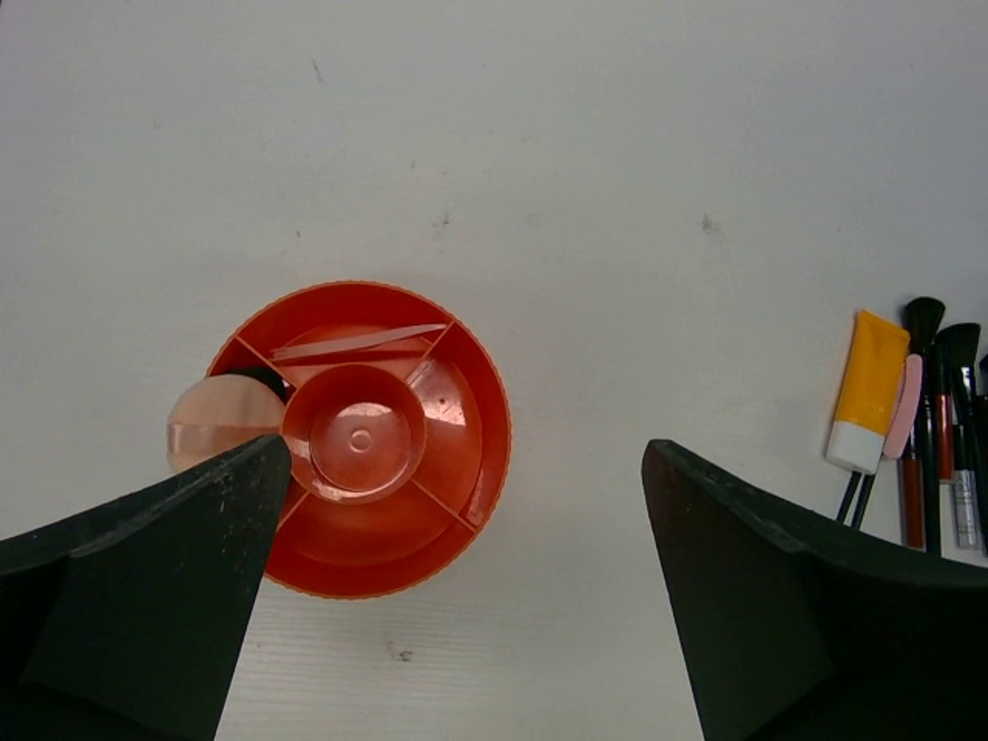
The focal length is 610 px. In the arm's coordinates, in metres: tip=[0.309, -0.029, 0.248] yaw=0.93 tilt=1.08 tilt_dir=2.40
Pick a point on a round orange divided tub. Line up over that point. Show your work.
Round orange divided tub: at (463, 463)
Going straight down, the gripper lands at: (425, 466)
Offset right in the image ≈ 0.024 m
Offset up in the image ≈ 0.003 m
Image right, in the arm's axes = (cos(yaw), sin(yaw)) = (cos(0.93), sin(0.93)) = (0.598, 0.802)
Image up, in the arm's axes = (-sin(yaw), cos(yaw)) = (-0.802, 0.598)
Move = offset right × image right + offset up × image up = 0.024 × (0.598, 0.802) + 0.003 × (-0.802, 0.598) = (0.012, 0.021) m
New position = tip + move = (0.309, -0.029) + (0.012, 0.021) = (0.321, -0.008) m
Length of the move = √(0.012² + 0.021²) = 0.024 m
Lined up before moving (within 0.02 m)? 0.024 ≥ 0.02, so no
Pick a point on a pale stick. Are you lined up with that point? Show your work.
Pale stick: at (363, 343)
Going straight down, the gripper lands at: (425, 466)
Offset right in the image ≈ -0.029 m
Offset up in the image ≈ 0.062 m
Image right, in the arm's axes = (cos(yaw), sin(yaw)) = (cos(0.93), sin(0.93)) = (0.598, 0.802)
Image up, in the arm's axes = (-sin(yaw), cos(yaw)) = (-0.802, 0.598)
Move = offset right × image right + offset up × image up = -0.029 × (0.598, 0.802) + 0.062 × (-0.802, 0.598) = (-0.067, 0.014) m
New position = tip + move = (0.309, -0.029) + (-0.067, 0.014) = (0.242, -0.015) m
Length of the move = √((-0.067)² + 0.014²) = 0.068 m
Lined up (within 0.02 m)? 0.068 ≥ 0.02, so no
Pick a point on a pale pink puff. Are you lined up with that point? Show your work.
Pale pink puff: at (213, 425)
Going straight down, the gripper lands at: (425, 466)
Offset right in the image ≈ -0.089 m
Offset up in the image ≈ 0.016 m
Image right, in the arm's axes = (cos(yaw), sin(yaw)) = (cos(0.93), sin(0.93)) = (0.598, 0.802)
Image up, in the arm's axes = (-sin(yaw), cos(yaw)) = (-0.802, 0.598)
Move = offset right × image right + offset up × image up = -0.089 × (0.598, 0.802) + 0.016 × (-0.802, 0.598) = (-0.066, -0.062) m
New position = tip + move = (0.309, -0.029) + (-0.066, -0.062) = (0.243, -0.091) m
Length of the move = √((-0.066)² + (-0.062)²) = 0.091 m
Lined up (within 0.02 m)? 0.091 ≥ 0.02, so no
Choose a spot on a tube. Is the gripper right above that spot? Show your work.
Tube: at (865, 394)
Going straight down, the gripper lands at: (425, 466)
Offset right in the image ≈ 0.314 m
Offset up in the image ≈ 0.058 m
Image right, in the arm's axes = (cos(yaw), sin(yaw)) = (cos(0.93), sin(0.93)) = (0.598, 0.802)
Image up, in the arm's axes = (-sin(yaw), cos(yaw)) = (-0.802, 0.598)
Move = offset right × image right + offset up × image up = 0.314 × (0.598, 0.802) + 0.058 × (-0.802, 0.598) = (0.141, 0.287) m
New position = tip + move = (0.309, -0.029) + (0.141, 0.287) = (0.450, 0.258) m
Length of the move = √(0.141² + 0.287²) = 0.320 m
Lined up (within 0.02 m)? 0.320 ≥ 0.02, so no
